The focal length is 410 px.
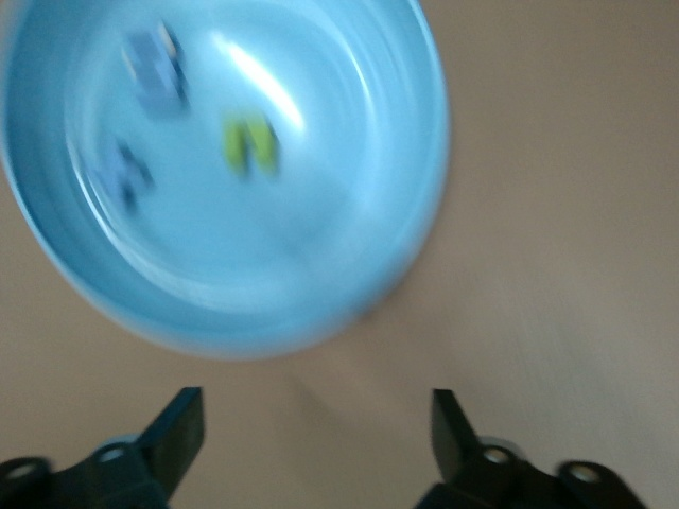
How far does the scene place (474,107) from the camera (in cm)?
19.2

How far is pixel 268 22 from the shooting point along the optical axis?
0.186 meters

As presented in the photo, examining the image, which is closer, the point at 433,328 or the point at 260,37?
the point at 260,37

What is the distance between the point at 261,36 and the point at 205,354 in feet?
0.533

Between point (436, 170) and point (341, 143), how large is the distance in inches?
1.87

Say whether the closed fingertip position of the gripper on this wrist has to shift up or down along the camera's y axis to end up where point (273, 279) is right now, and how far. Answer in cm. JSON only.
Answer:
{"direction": "up", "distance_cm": 5.2}

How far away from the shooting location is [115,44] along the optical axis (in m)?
0.191

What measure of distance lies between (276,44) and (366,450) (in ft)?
0.695

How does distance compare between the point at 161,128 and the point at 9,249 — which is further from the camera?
the point at 9,249

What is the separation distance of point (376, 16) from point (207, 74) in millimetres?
82

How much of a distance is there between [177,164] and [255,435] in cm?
15.0

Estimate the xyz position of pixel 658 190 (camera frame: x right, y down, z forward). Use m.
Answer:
(0.149, -0.033, 0.193)

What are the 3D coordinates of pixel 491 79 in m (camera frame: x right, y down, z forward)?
(0.069, -0.084, 0.190)

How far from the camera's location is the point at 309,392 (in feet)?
0.727

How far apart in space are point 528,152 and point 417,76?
0.216ft

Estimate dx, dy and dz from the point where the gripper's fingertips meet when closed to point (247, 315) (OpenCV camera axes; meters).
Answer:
(-0.036, -0.035, 0.036)

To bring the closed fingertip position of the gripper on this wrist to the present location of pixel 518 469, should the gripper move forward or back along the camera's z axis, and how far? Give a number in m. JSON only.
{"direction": "back", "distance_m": 0.063}

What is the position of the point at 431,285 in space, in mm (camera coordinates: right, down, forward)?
(45, 13, 208)

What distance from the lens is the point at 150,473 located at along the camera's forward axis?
0.097 metres

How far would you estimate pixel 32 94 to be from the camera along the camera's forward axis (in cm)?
18.9

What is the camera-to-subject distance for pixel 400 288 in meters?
0.209

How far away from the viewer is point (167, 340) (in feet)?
0.729

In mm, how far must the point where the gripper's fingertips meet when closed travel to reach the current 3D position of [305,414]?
65

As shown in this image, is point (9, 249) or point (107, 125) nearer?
point (107, 125)

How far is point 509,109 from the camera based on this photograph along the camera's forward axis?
19.1 cm
